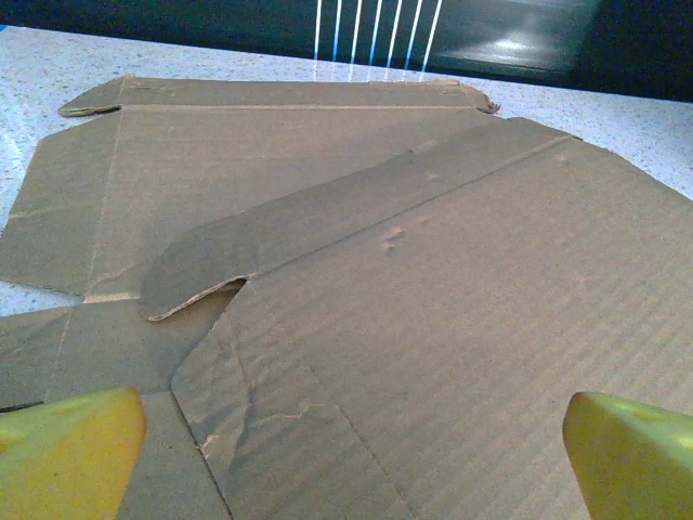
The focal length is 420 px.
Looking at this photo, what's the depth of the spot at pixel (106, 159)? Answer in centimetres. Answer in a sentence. From where the picture was taken, the spot at pixel (106, 159) is about 26.1 centimetres away.
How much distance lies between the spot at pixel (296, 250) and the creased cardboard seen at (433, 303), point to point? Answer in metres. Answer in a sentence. The direct distance between the spot at pixel (296, 250) and the creased cardboard seen at (433, 303) works out to 0.078 metres.
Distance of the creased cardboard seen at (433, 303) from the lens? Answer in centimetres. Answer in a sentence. Along the camera's viewing axis, the creased cardboard seen at (433, 303) is 21.5 centimetres out.
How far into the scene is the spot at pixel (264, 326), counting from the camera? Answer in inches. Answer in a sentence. The camera is separated from the spot at pixel (264, 326) by 7.7 inches.
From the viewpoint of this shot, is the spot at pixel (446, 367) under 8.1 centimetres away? no
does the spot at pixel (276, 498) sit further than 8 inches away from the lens no
